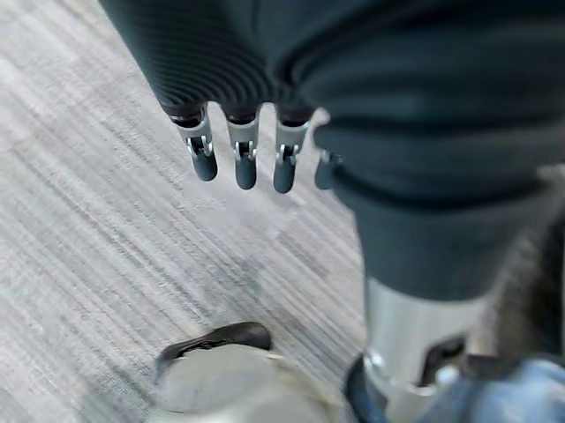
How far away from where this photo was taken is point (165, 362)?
0.423m

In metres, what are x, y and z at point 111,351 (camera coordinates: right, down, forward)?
(-0.277, 0.195, 0.436)

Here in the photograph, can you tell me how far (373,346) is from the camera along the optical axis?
0.088 m

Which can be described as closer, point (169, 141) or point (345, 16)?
point (345, 16)

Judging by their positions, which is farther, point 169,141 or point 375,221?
point 169,141

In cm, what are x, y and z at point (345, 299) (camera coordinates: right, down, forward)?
(10.9, 13.7, 52.3)

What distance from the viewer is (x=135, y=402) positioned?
1.401 feet

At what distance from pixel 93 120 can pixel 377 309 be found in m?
0.624

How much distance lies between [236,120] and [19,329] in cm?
51.8

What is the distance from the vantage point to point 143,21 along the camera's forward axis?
62 mm

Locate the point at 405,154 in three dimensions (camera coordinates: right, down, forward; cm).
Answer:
(2.3, -1.4, 5.3)

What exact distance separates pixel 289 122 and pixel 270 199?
419 mm

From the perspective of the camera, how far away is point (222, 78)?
0.080m

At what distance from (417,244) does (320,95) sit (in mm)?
40

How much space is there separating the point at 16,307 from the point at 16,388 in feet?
0.390

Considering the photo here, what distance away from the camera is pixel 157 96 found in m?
0.098

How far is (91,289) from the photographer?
1.481 ft

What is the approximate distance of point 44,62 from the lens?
52.4cm

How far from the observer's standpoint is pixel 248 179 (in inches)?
7.80

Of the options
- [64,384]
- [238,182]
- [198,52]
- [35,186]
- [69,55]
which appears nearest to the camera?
[198,52]

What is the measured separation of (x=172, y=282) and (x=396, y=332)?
463 millimetres

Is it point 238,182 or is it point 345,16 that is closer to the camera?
point 345,16

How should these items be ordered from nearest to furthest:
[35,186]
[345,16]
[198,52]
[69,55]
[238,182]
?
[345,16] < [198,52] < [238,182] < [35,186] < [69,55]
